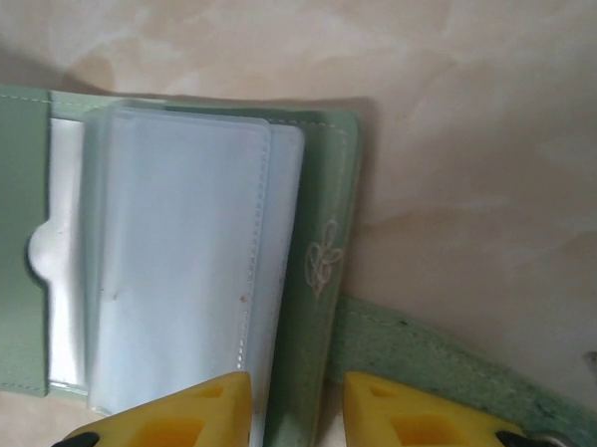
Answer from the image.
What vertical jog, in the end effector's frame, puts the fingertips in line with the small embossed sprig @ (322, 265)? up: 29 millimetres
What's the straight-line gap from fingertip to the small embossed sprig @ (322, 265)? approx. 31 millimetres
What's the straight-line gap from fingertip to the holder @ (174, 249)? approx. 47 millimetres
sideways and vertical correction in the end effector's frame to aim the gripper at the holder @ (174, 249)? left: 32 millimetres / up: 27 millimetres
